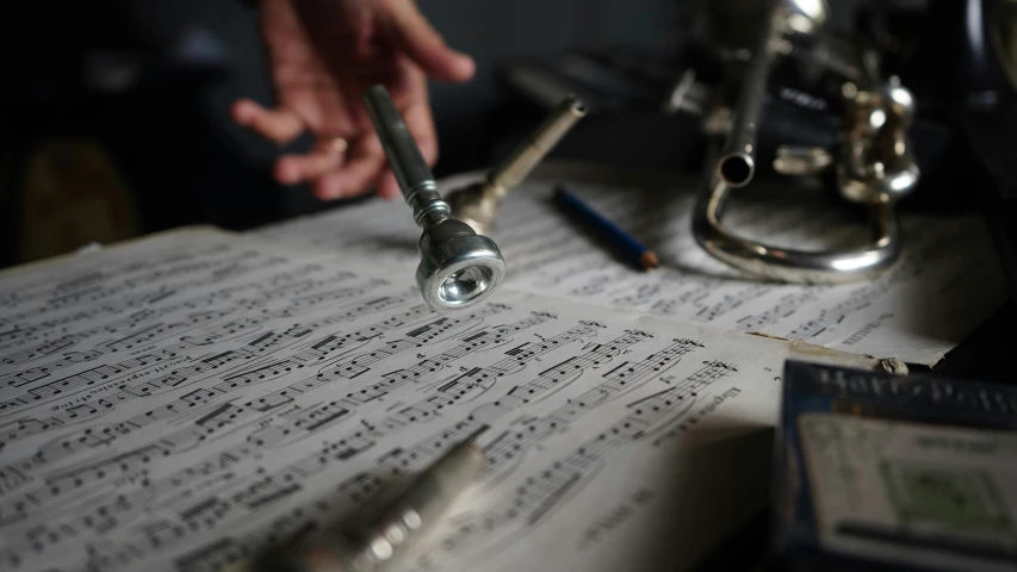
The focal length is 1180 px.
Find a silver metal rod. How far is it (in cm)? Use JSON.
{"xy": [442, 236], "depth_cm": 37.9}
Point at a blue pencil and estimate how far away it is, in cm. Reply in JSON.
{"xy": [606, 229], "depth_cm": 51.1}
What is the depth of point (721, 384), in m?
0.37
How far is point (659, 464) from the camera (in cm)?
33.4
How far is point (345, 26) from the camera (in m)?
0.58
